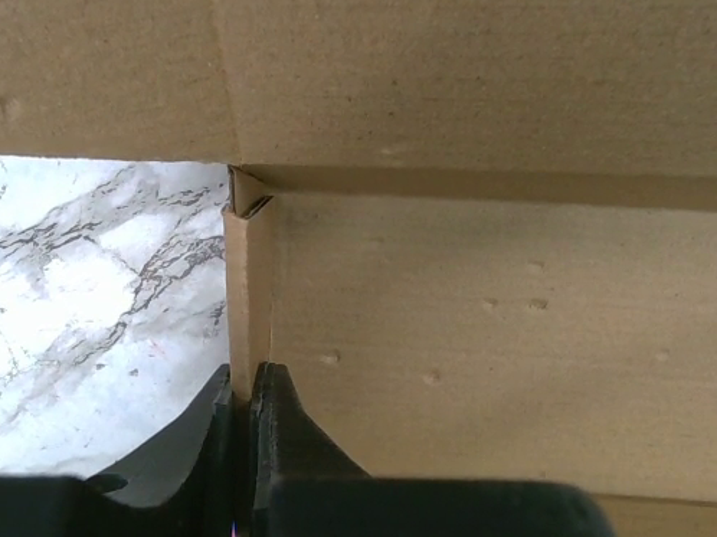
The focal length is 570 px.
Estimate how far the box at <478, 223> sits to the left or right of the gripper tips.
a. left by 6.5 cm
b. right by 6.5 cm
b.
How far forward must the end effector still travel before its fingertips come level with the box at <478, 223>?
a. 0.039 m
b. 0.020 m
a.
